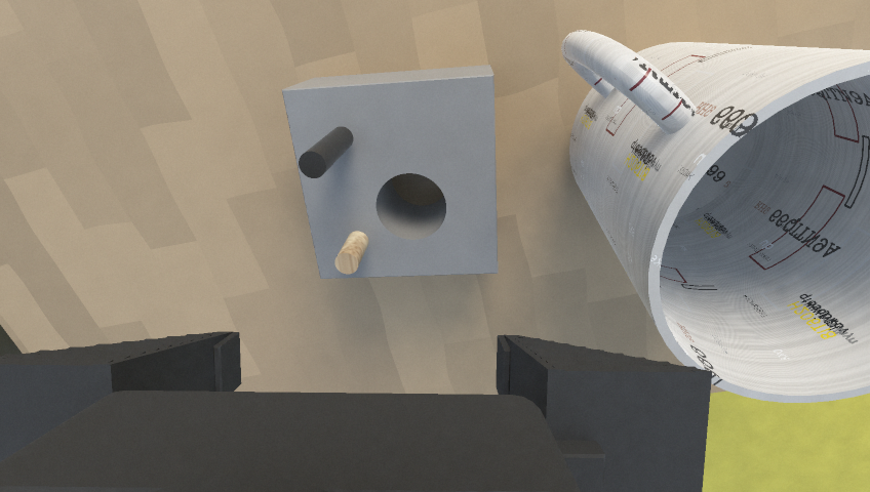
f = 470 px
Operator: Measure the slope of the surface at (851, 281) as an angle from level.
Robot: 89°.
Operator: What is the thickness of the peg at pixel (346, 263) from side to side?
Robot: 1 cm.
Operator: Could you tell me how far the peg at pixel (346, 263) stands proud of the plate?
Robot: 2 cm.
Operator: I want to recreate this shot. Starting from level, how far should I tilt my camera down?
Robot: 64°.
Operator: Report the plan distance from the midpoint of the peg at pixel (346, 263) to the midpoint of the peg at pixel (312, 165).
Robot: 5 cm.
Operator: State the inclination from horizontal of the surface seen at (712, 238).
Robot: 89°.
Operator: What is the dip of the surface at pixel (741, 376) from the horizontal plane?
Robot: 89°.
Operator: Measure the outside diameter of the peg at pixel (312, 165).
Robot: 1 cm.
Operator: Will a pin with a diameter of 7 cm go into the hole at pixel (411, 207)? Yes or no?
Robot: No.
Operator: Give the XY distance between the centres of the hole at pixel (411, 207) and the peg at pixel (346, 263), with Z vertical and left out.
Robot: 3 cm.
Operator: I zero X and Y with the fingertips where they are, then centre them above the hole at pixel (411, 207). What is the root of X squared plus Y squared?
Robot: 2 cm.
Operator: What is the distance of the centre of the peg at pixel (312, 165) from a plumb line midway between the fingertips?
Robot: 6 cm.
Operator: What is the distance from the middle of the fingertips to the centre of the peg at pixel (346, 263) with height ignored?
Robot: 2 cm.
